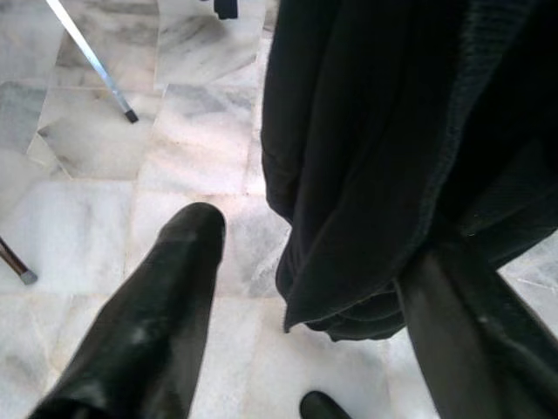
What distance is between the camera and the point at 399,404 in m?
0.629

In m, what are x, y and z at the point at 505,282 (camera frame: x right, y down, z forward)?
(0.043, 0.013, 0.066)

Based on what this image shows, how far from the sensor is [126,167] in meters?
0.855

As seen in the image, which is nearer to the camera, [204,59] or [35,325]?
[35,325]

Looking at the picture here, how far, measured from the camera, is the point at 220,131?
0.899 meters

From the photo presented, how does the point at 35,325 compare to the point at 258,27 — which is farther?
the point at 258,27

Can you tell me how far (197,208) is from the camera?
101 mm

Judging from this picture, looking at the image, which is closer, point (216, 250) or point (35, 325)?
point (216, 250)

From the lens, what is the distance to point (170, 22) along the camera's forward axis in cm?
106.7

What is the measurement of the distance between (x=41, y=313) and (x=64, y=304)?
4.6 centimetres

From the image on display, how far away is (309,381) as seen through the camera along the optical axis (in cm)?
65.2

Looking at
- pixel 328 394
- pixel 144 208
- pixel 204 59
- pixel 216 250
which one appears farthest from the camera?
pixel 204 59

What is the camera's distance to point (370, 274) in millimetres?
86

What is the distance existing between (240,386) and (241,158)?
50.6 cm

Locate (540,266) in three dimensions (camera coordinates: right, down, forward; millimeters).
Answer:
(563, 114, 745)

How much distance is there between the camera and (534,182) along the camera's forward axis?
0.081m

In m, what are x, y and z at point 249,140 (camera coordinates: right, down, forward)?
(-0.073, -0.186, 0.887)

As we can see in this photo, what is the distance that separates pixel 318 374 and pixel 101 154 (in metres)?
0.718

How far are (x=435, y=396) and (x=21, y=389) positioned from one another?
0.827 metres

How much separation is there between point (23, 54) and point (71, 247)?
0.654m

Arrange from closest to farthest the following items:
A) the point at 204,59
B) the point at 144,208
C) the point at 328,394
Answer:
1. the point at 328,394
2. the point at 144,208
3. the point at 204,59

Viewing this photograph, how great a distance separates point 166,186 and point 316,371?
526mm

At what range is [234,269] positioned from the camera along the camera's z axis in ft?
2.449
